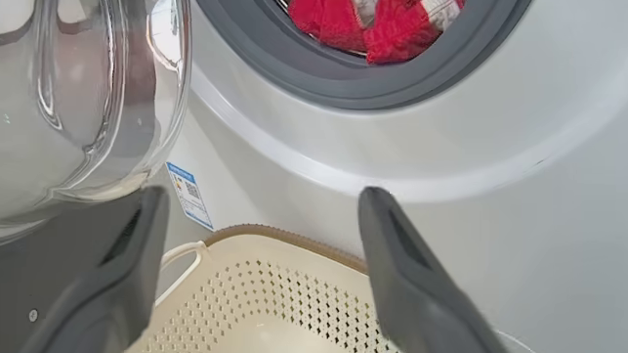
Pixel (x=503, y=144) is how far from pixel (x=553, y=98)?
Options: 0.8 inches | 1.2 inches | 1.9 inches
1.9 inches
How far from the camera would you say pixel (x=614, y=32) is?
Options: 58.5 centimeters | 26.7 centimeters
26.7 centimeters
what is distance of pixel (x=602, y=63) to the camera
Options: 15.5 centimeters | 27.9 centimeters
27.9 centimeters
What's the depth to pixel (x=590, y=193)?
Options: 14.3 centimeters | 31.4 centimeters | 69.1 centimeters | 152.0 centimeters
31.4 centimeters
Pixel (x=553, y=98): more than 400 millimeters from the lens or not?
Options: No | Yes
No
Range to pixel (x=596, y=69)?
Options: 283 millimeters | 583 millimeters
283 millimeters
